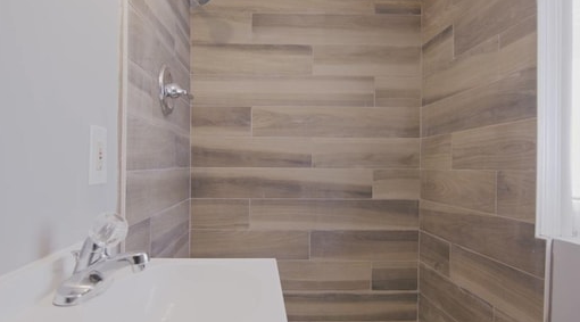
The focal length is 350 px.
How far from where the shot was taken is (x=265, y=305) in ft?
1.83

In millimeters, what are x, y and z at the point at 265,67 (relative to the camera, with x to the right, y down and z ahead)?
(-130, -479, 1773)

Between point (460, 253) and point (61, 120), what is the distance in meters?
1.51

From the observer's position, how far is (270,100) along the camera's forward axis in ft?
5.81

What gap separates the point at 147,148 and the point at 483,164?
123 centimetres

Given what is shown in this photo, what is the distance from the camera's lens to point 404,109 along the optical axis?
1.84 meters

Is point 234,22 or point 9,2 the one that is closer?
point 9,2

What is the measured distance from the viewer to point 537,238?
111 cm

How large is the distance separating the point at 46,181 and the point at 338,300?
154cm

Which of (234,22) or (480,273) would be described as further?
(234,22)

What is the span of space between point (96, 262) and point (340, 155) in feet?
4.38

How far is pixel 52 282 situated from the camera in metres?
0.60

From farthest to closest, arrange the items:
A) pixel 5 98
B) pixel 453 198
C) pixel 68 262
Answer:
pixel 453 198 > pixel 68 262 > pixel 5 98

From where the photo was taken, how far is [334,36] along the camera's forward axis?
1805 mm

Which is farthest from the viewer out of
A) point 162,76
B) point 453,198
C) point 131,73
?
point 453,198

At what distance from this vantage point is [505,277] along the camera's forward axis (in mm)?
1236

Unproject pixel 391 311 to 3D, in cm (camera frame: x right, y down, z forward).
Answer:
(52, 78, 182)

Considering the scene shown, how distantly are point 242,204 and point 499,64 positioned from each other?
1240 mm

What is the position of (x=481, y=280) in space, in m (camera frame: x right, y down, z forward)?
(0.73, 0.46, 1.36)

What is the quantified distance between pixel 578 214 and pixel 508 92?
436 mm

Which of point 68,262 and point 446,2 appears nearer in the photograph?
point 68,262

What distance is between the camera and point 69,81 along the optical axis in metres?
0.68

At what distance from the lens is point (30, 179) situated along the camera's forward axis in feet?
1.84
